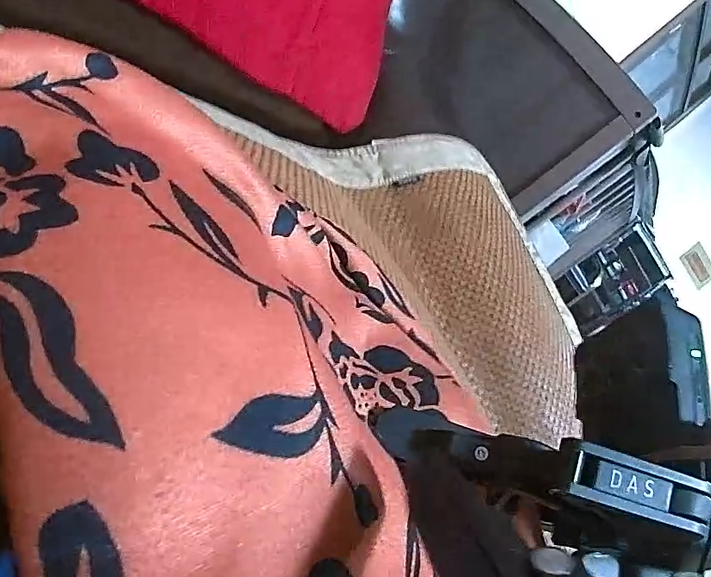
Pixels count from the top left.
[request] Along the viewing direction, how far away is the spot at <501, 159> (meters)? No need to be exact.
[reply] I'd estimate 0.91 meters.
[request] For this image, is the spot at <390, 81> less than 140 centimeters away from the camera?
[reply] yes
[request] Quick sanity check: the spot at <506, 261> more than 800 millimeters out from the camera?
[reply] no
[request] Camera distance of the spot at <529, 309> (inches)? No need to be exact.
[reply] It's 24 inches away.
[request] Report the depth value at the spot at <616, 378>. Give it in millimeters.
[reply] 213 millimeters from the camera.
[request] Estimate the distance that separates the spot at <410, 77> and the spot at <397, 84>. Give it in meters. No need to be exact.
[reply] 0.05 meters
